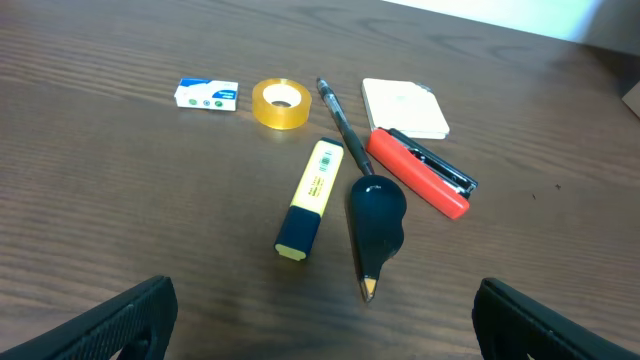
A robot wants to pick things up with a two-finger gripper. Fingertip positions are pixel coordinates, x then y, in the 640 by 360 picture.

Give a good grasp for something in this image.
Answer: [[338, 236], [412, 237]]

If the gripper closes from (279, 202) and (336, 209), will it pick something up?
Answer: Yes

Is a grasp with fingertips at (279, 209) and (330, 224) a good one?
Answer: Yes

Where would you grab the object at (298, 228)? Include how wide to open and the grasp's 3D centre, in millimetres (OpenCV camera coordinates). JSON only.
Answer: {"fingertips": [[284, 186], [340, 205]], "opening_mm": 46, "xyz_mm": [-8, 12, 257]}

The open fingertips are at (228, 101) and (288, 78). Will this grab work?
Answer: No

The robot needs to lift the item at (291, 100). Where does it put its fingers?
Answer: [[245, 107], [315, 116]]

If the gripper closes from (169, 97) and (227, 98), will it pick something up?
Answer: No

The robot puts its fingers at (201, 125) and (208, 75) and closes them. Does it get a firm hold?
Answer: Yes

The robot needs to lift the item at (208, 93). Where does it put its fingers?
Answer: [[170, 93], [246, 102]]

